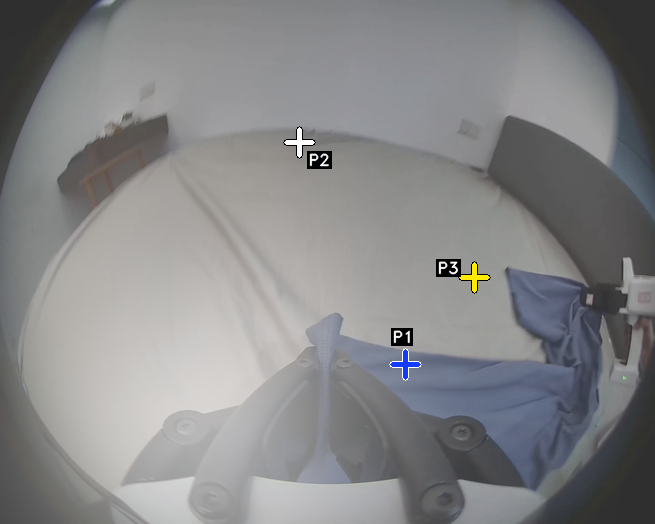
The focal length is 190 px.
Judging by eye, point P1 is 6.2 in from the camera.
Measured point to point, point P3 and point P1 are 8.2 in apart.
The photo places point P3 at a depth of 10.2 in.
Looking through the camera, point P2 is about 28.6 in away.
